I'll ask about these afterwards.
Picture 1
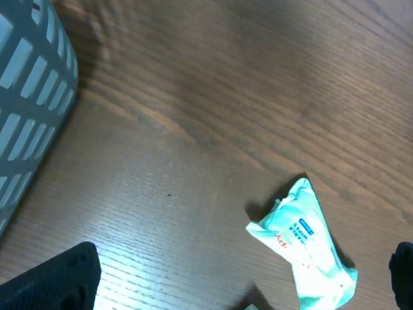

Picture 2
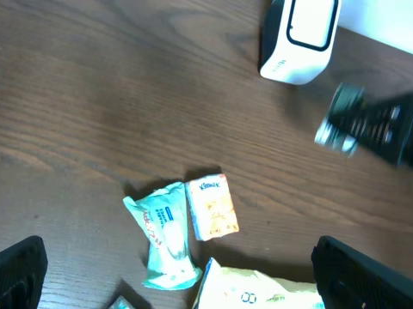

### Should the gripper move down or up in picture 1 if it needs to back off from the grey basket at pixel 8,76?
down

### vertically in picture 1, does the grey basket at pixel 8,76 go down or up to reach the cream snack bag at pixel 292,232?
down

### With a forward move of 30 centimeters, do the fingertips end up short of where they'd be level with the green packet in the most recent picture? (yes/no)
No

